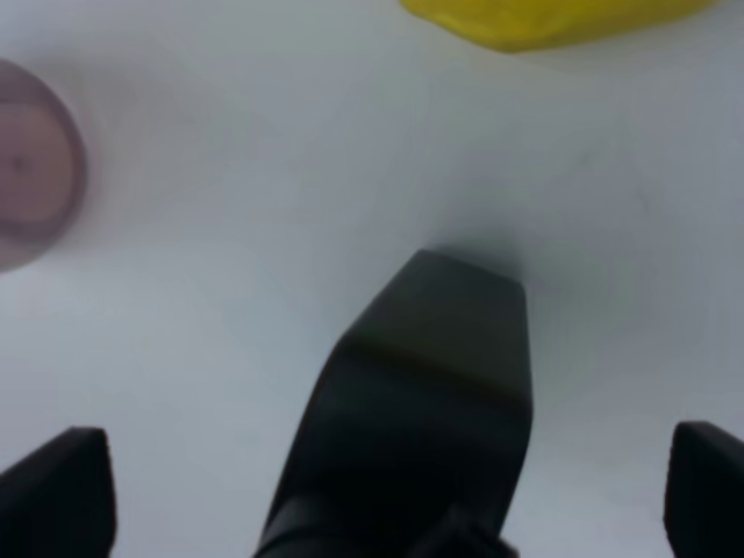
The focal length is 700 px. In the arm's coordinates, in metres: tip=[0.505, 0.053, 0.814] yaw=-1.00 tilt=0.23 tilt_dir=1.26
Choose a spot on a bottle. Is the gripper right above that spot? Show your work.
Bottle: at (419, 395)
Where the gripper would land: (397, 464)
Gap right in the picture ~ 0.004 m
Gap up in the picture ~ 0.015 m
Picture right, in the arm's axes = (cos(yaw), sin(yaw)) = (cos(-1.00), sin(-1.00)) = (0.540, -0.841)
Picture up, in the arm's axes = (-sin(yaw), cos(yaw)) = (0.841, 0.540)
Move = gap right * picture right + gap up * picture up = 0.004 * (0.540, -0.841) + 0.015 * (0.841, 0.540) = (0.015, 0.005) m
New position = tip + move = (0.505, 0.053) + (0.015, 0.005) = (0.520, 0.058) m
Distance to move = sqrt(0.015**2 + 0.005**2) = 0.016 m
Lined up (within 0.02 m)? 0.016 < 0.02, so yes
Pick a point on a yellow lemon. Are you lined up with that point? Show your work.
Yellow lemon: at (546, 18)
Where the gripper would land: (397, 464)
Gap right in the picture ~ 0.024 m
Gap up in the picture ~ 0.077 m
Picture right, in the arm's axes = (cos(yaw), sin(yaw)) = (cos(-1.00), sin(-1.00)) = (0.540, -0.841)
Picture up, in the arm's axes = (-sin(yaw), cos(yaw)) = (0.841, 0.540)
Move = gap right * picture right + gap up * picture up = 0.024 * (0.540, -0.841) + 0.077 * (0.841, 0.540) = (0.078, 0.021) m
New position = tip + move = (0.505, 0.053) + (0.078, 0.021) = (0.583, 0.074) m
Distance to move = sqrt(0.078**2 + 0.021**2) = 0.081 m
Lined up (within 0.02 m)? 0.081 >= 0.02, so no
